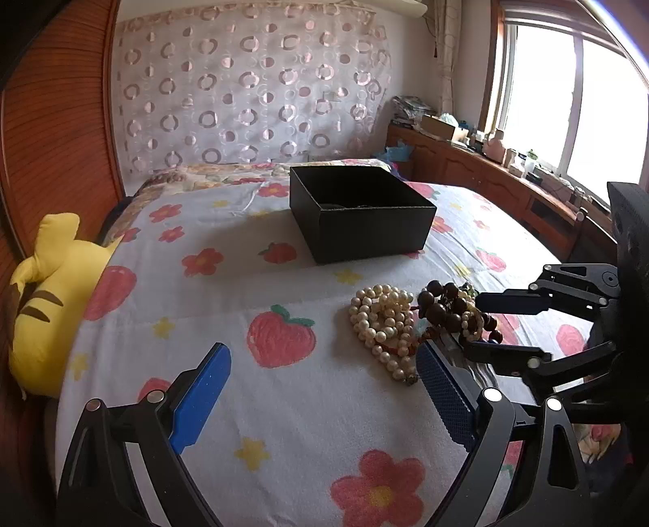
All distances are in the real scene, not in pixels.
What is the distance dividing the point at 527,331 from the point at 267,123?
6.868ft

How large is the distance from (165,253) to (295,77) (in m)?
1.990

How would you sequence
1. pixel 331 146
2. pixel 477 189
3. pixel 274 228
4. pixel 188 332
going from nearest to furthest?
pixel 188 332 < pixel 274 228 < pixel 477 189 < pixel 331 146

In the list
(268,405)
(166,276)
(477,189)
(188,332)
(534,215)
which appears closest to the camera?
(268,405)

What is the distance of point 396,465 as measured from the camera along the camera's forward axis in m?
0.107

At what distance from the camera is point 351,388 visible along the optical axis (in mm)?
146

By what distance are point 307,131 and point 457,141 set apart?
120.7 centimetres

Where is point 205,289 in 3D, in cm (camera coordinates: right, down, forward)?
(-10.3, 1.2, 19.8)

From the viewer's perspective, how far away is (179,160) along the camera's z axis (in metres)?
1.632

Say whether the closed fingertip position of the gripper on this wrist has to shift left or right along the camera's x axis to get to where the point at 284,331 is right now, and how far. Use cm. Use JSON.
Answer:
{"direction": "left", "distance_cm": 2.8}

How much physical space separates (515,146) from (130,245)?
2.216 metres

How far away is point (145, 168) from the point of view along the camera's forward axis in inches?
60.37

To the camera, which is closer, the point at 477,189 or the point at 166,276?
the point at 166,276

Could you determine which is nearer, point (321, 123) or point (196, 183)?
point (196, 183)

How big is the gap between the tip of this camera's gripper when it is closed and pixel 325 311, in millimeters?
63

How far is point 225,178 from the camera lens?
109.2 centimetres

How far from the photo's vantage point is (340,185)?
0.310 metres

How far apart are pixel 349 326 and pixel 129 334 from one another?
0.586 ft

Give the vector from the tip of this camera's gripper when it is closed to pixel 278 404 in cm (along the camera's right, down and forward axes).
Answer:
(-2.7, 4.2, 0.3)

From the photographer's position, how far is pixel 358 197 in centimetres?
32.5

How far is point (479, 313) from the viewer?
0.158 metres

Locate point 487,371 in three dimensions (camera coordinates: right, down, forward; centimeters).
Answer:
(12.8, 7.5, 15.5)

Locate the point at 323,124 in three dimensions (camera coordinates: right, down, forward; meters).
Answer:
(-0.008, -1.279, 1.834)

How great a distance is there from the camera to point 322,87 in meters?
1.607

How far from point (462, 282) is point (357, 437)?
0.189m

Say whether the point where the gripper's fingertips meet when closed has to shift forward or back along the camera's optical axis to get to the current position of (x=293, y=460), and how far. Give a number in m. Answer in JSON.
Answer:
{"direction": "back", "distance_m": 0.023}
